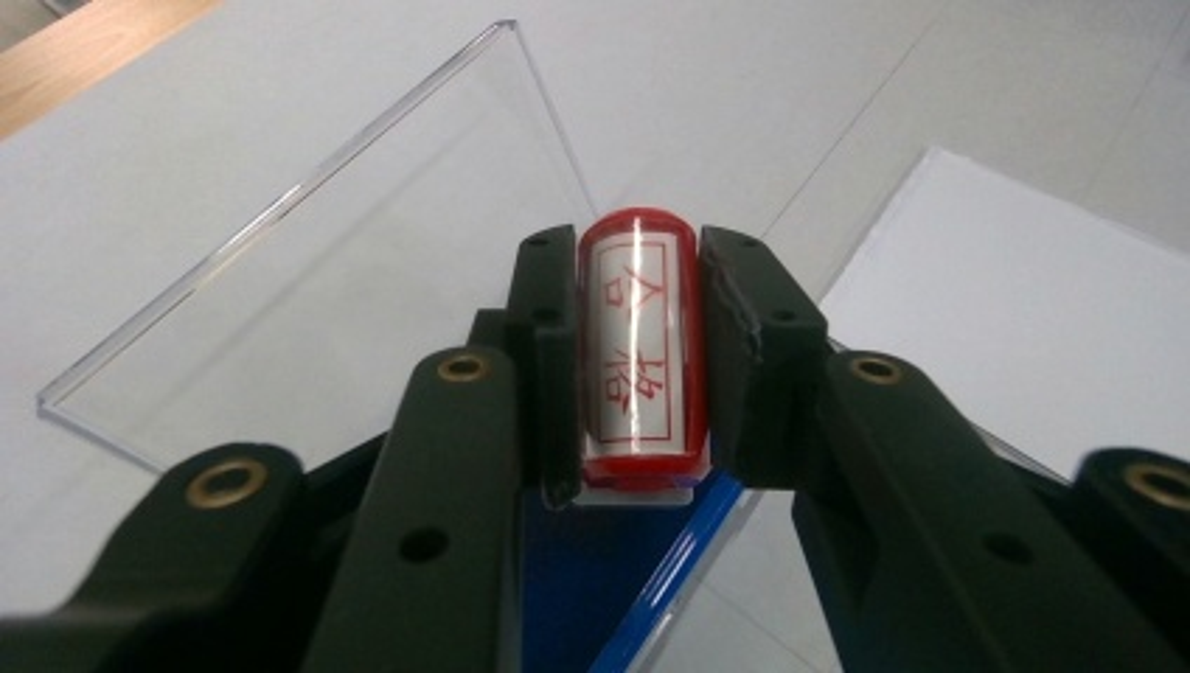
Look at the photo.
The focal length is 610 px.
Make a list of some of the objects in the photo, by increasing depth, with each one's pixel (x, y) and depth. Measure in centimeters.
white paper: [635, 337]; 11.0 cm
white paper: [1059, 329]; 21.1 cm
clear plastic lid: [304, 332]; 22.2 cm

